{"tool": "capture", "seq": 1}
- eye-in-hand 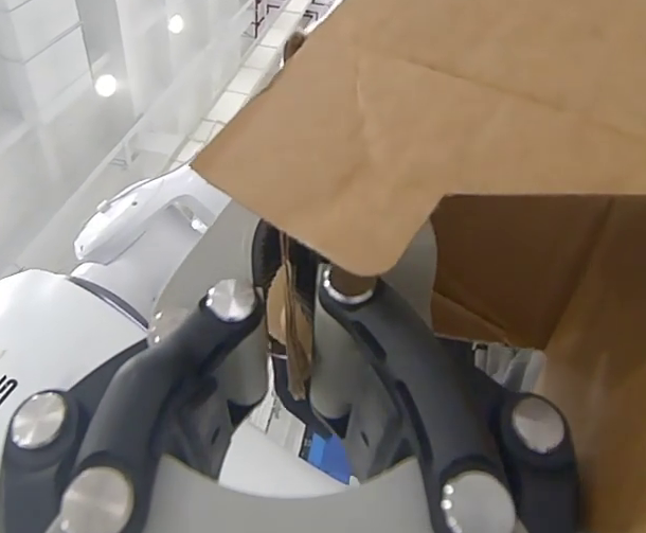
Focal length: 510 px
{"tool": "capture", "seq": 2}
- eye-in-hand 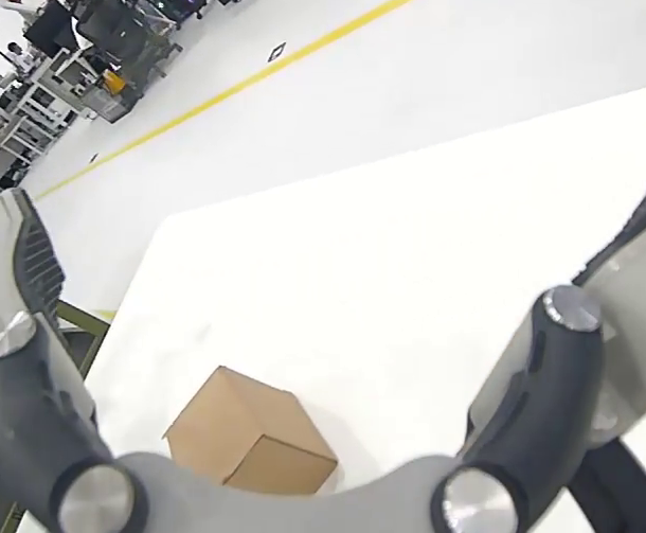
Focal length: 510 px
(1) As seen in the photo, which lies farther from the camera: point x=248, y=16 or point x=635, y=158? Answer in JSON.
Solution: {"value": "point x=248, y=16"}
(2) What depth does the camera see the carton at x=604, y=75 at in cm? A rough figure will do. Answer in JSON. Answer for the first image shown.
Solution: {"value_cm": 6}
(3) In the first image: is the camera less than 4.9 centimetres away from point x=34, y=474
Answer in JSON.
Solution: {"value": false}
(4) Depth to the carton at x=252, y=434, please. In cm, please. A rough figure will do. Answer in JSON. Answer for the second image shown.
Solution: {"value_cm": 37}
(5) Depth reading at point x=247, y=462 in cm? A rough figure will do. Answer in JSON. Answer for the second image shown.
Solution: {"value_cm": 36}
